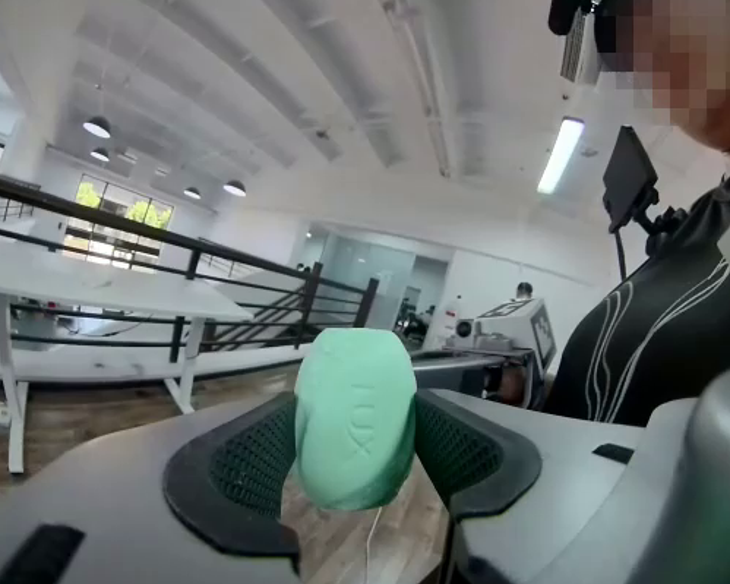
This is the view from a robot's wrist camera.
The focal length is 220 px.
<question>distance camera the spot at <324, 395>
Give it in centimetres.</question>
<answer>Approximately 8.2 centimetres.</answer>
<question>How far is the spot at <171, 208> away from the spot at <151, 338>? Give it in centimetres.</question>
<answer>Approximately 729.1 centimetres.</answer>
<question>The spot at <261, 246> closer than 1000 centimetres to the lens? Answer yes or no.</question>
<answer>Yes.</answer>
